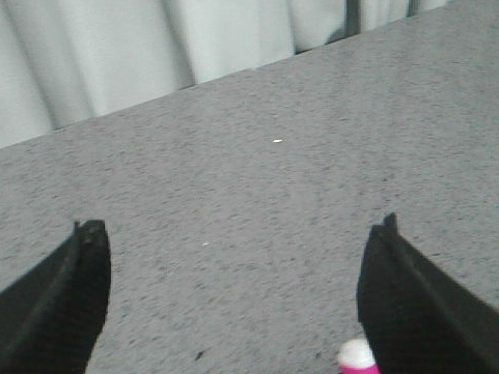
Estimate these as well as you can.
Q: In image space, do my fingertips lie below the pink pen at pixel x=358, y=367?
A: No.
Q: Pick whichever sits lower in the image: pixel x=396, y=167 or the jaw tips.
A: In the image, the jaw tips appear lower than pixel x=396, y=167.
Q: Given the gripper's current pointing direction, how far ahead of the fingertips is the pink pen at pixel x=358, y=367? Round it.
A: About 5 centimeters.
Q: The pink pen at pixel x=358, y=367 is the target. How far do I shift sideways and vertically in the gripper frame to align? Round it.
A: Go 5 centimeters right and 9 centimeters down.
